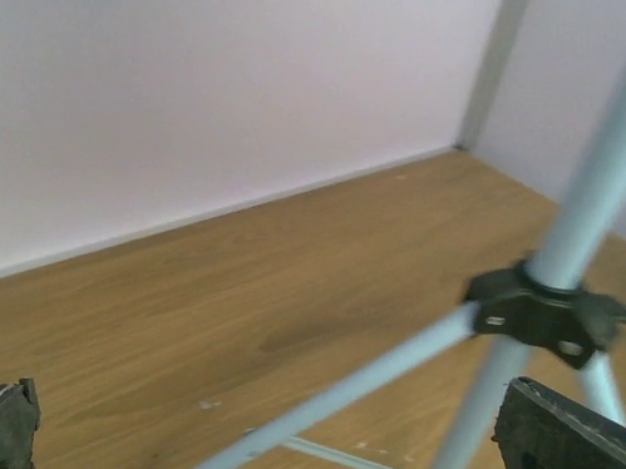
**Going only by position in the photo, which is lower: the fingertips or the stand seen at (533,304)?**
the fingertips

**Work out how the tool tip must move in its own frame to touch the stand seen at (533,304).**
right: 0.117 m, down: 0.046 m and forward: 0.106 m

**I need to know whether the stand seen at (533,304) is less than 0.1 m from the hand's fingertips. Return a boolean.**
false

